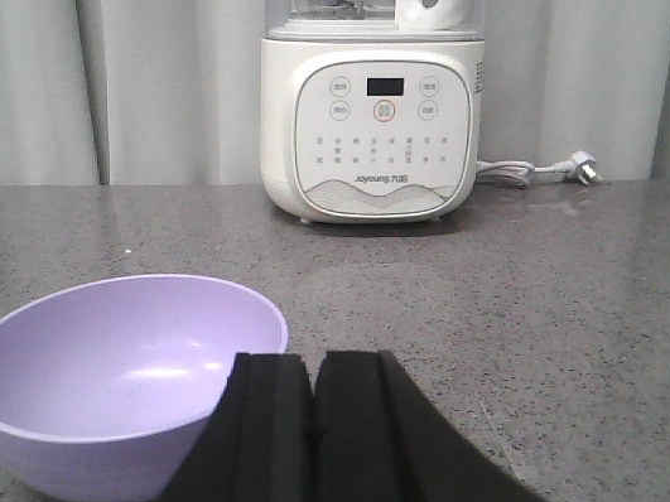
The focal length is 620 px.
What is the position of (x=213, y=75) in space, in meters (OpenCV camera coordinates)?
(-0.135, -0.196, 0.686)

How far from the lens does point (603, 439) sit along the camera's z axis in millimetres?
307

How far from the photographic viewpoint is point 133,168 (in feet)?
2.304

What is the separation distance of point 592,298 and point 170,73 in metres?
0.481

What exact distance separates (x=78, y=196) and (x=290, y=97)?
29.0 cm

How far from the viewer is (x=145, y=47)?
65.9cm

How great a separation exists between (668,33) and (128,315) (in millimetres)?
663

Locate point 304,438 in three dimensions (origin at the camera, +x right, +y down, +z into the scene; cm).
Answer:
(-0.4, 2.6, 8.8)

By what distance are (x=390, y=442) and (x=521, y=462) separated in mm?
227

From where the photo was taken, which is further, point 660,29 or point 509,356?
point 660,29

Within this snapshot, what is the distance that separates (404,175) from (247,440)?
460 mm

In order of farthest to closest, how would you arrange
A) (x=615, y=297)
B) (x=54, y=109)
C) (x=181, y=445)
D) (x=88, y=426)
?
(x=54, y=109)
(x=615, y=297)
(x=88, y=426)
(x=181, y=445)

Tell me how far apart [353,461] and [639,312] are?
1.319ft

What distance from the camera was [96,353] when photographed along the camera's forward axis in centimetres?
31.5

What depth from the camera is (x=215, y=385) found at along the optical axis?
0.317 meters

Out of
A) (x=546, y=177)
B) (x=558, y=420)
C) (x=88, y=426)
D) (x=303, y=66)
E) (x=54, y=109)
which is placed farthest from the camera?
(x=546, y=177)

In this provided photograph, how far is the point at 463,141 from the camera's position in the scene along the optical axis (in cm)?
53.2

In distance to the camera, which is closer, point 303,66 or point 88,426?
point 88,426

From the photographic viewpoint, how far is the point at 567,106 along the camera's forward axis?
730mm

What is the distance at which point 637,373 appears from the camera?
36.2cm

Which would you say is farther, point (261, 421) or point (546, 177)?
point (546, 177)

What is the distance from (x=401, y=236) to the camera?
22.04 inches

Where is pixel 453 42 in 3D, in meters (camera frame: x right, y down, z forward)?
(0.097, -0.172, 0.514)
